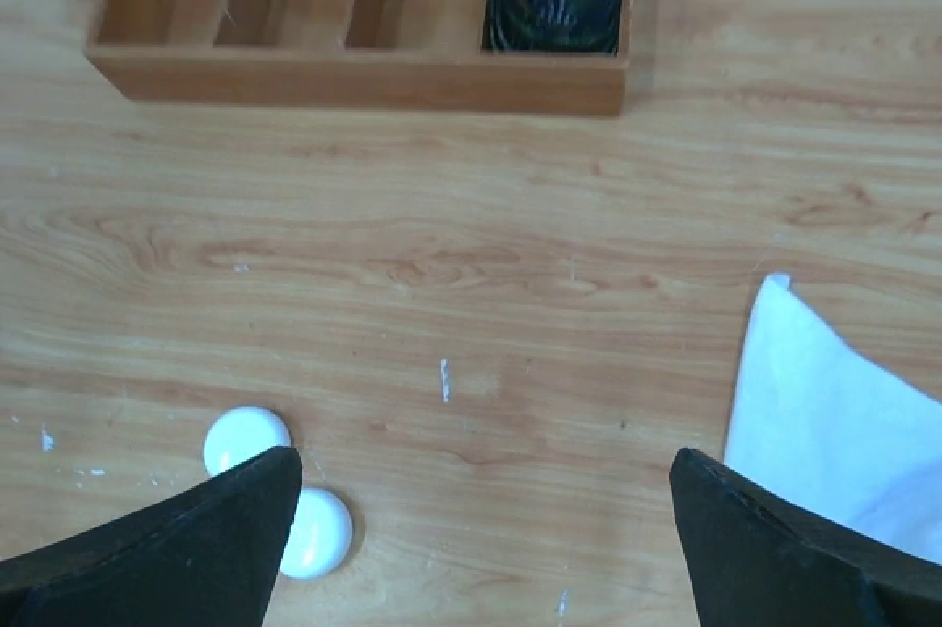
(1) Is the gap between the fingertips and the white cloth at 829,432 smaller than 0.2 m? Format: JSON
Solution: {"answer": false}
